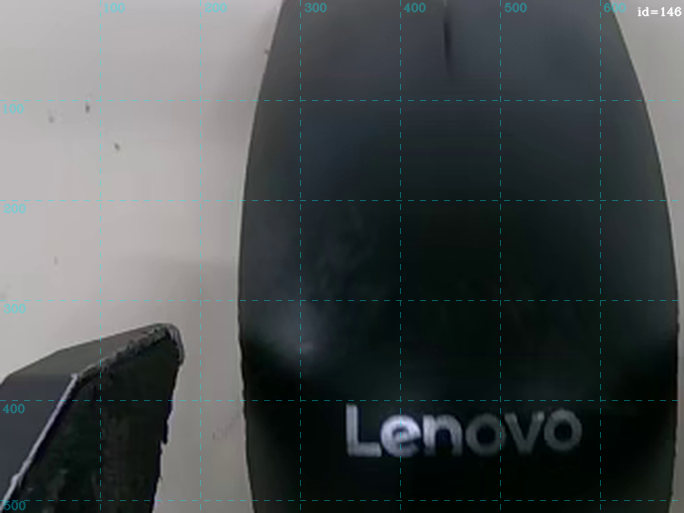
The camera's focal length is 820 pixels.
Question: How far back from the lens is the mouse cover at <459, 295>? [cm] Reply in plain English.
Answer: Its depth is about 9.0 cm.

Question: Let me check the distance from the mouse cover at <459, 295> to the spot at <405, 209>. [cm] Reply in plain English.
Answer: It's about 1.4 cm.

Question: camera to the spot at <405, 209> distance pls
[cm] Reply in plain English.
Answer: I'd estimate 9.7 cm.

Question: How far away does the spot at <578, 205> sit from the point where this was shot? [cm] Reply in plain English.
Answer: Somewhere near 9.5 cm.

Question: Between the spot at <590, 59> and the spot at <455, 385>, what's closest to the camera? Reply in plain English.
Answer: The spot at <455, 385>.

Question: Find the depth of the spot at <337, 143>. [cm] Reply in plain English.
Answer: The spot at <337, 143> sits about 10.6 cm away.

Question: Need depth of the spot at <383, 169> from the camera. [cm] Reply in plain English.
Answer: Roughly 10.1 cm from the viewpoint.

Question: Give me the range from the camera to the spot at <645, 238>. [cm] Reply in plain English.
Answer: Looks like 9.5 cm.

